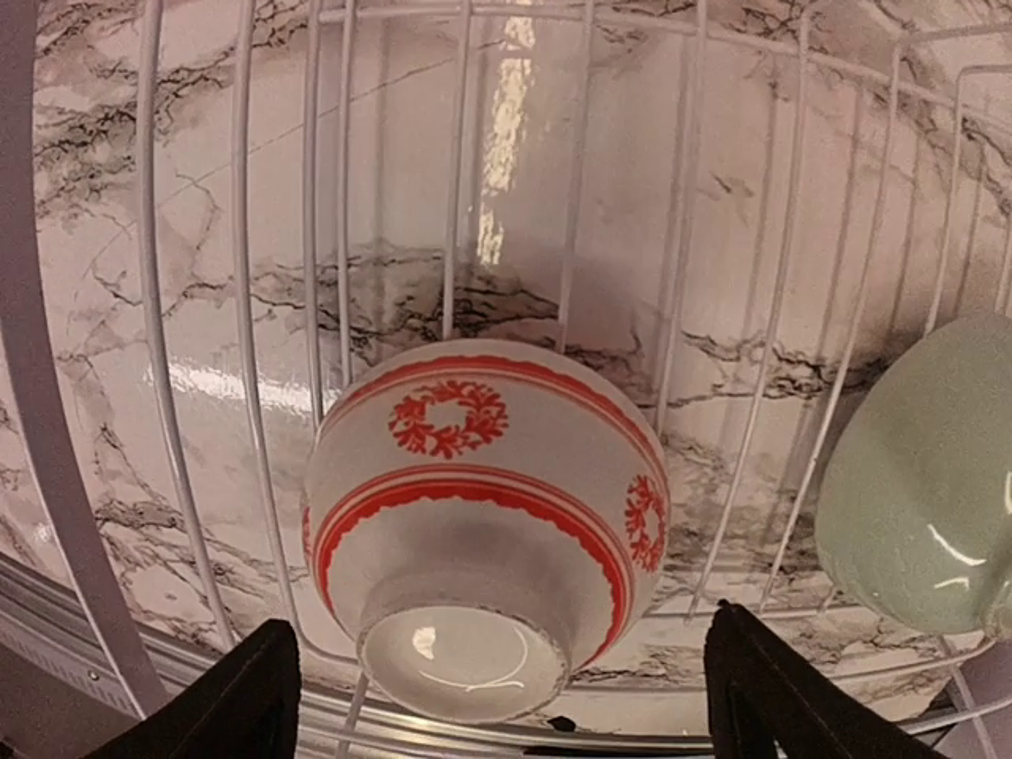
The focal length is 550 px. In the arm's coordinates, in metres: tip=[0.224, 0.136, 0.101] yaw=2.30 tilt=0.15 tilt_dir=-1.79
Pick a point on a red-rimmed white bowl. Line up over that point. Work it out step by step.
Red-rimmed white bowl: at (484, 528)
Where the gripper would land: (501, 620)
Gap right in the picture ≈ -0.004 m
Gap up in the picture ≈ 0.015 m
Picture right, in the arm's axes = (cos(yaw), sin(yaw)) = (cos(2.30), sin(2.30)) = (-0.666, 0.746)
Picture up, in the arm's axes = (-sin(yaw), cos(yaw)) = (-0.746, -0.666)
Move = gap right × picture right + gap up × picture up = -0.004 × (-0.666, 0.746) + 0.015 × (-0.746, -0.666) = (-0.009, -0.013) m
Goal = tip + move = (0.224, 0.136) + (-0.009, -0.013) = (0.215, 0.123) m
Distance to move = √((-0.009)² + (-0.013)²) = 0.016 m
Lined up before moving (within 0.02 m)? 0.016 < 0.02, so yes
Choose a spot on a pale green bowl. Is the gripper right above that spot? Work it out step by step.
Pale green bowl: at (919, 490)
Where the gripper would land: (501, 620)
Gap right in the picture ≈ 0.119 m
Gap up in the picture ≈ 0.007 m
Picture right, in the arm's axes = (cos(yaw), sin(yaw)) = (cos(2.30), sin(2.30)) = (-0.666, 0.746)
Picture up, in the arm's axes = (-sin(yaw), cos(yaw)) = (-0.746, -0.666)
Move = gap right × picture right + gap up × picture up = 0.119 × (-0.666, 0.746) + 0.007 × (-0.746, -0.666) = (-0.084, 0.084) m
Goal = tip + move = (0.224, 0.136) + (-0.084, 0.084) = (0.140, 0.220) m
Distance to move = √((-0.084)² + 0.084²) = 0.119 m
Lined up (within 0.02 m)? 0.119 ≥ 0.02, so no
